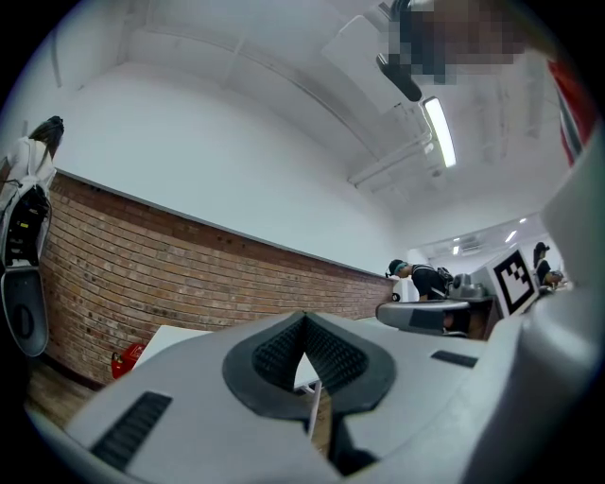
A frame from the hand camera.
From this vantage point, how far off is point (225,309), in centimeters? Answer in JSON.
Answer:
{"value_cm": 90.4}
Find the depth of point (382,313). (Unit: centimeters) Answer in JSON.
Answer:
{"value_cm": 14.7}
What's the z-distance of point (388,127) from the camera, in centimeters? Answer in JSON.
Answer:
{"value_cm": 159.8}
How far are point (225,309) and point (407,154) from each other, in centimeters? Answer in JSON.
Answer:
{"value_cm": 270.2}
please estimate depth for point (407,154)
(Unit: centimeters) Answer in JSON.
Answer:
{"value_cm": 152.3}
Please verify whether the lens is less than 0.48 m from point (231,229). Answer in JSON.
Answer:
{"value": false}
